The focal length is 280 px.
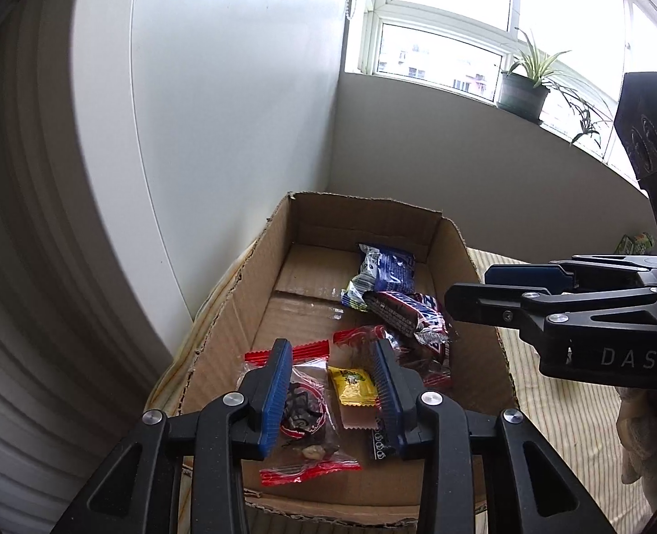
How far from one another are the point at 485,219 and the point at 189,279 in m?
0.782

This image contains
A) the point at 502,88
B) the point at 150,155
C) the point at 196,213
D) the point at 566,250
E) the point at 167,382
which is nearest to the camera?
the point at 150,155

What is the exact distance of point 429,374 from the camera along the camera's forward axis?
159 millimetres

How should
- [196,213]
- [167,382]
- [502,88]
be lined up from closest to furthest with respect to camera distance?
[167,382], [196,213], [502,88]

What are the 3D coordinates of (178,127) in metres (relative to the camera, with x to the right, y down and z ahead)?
(-0.092, -0.086, 0.136)

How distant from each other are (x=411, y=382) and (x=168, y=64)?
0.635 feet

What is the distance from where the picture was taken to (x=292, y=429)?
12.6 centimetres

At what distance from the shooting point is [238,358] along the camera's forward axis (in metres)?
0.171

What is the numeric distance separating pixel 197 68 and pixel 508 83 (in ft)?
2.486

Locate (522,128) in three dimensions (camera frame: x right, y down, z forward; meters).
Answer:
(0.502, -0.367, 0.527)

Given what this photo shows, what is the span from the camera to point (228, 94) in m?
0.178

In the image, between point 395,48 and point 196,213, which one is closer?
point 196,213

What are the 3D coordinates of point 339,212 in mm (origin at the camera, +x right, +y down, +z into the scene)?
(11, -55, 279)

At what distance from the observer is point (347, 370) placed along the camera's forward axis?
0.171 meters

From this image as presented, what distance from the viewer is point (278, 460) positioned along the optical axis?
120 millimetres

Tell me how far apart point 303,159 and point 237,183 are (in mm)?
235

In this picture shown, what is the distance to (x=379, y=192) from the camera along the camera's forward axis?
0.740m

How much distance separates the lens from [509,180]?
2.050ft

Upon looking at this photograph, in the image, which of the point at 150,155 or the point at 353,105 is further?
the point at 353,105

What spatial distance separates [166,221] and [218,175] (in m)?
0.069

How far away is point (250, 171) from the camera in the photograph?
0.860 feet

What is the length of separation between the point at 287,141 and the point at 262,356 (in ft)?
0.961
